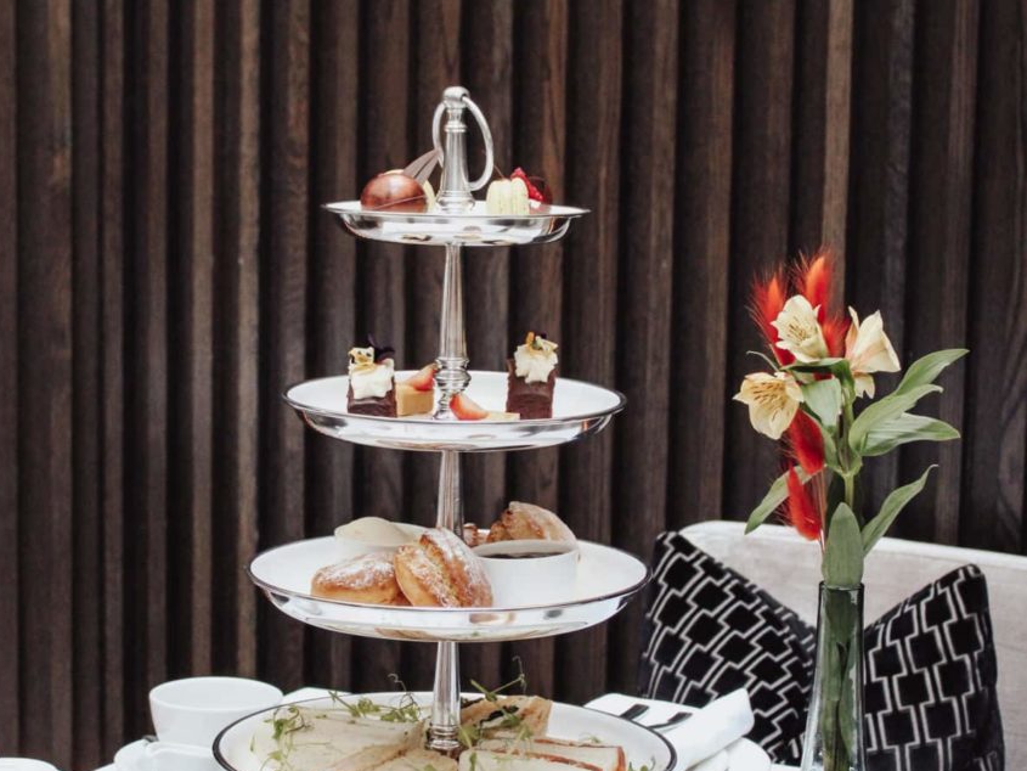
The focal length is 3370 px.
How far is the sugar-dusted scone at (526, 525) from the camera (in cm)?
236.7
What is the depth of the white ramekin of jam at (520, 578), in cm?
228.1
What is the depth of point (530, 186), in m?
2.332
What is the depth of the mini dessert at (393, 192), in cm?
228.1
